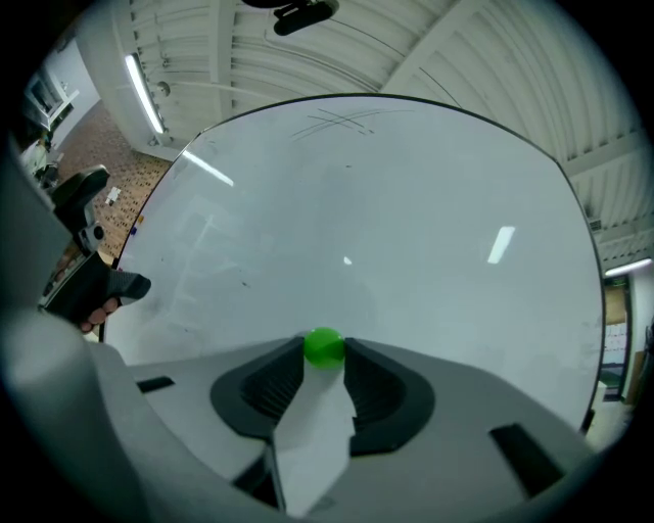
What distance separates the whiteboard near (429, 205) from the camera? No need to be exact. 134 millimetres
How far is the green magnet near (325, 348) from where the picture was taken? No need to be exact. 103 millimetres
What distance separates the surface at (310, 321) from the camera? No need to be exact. 119 millimetres
